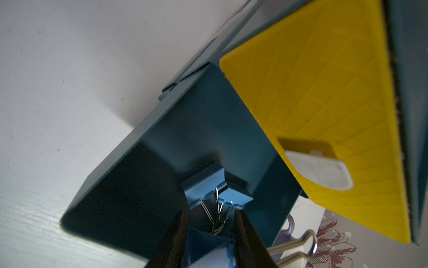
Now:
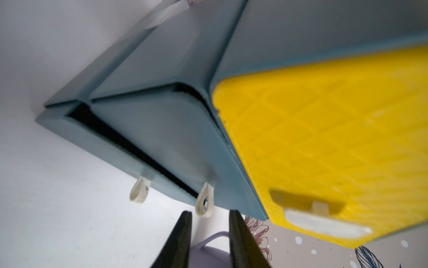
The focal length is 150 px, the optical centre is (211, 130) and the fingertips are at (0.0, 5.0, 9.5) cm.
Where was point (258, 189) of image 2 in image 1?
[269, 137]
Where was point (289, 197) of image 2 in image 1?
[293, 145]
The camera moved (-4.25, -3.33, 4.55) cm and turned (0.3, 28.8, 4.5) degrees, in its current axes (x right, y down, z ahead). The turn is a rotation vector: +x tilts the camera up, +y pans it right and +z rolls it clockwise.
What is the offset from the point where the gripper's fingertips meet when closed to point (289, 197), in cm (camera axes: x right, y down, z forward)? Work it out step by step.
Match in image 1: (293, 145)
Lens distortion: small
With the camera's turn undone = (293, 145) rotated by (-0.3, -28.8, -4.5) degrees = (212, 141)
Disparity in x = 212 - 289 = -77 px
Pixels from centre = 212 - 211 = 1 px
Depth = (focal length × move right - pixels from centre × move ahead) / disparity = (150 × (-4.25) - 1 × 4.55) / (-77) = (-637.5 - 4.55) / (-77) = -642.05 / (-77) = 8.3 cm
Right of the camera ≈ 4.3 cm
Down from the camera ≈ 3.5 cm
Offset = (right, down, depth) - fingertips = (4.3, 3.5, 8.3) - (0.0, 5.0, 9.5) = (4.3, -1.5, -1.2) cm
Between the fingers? no
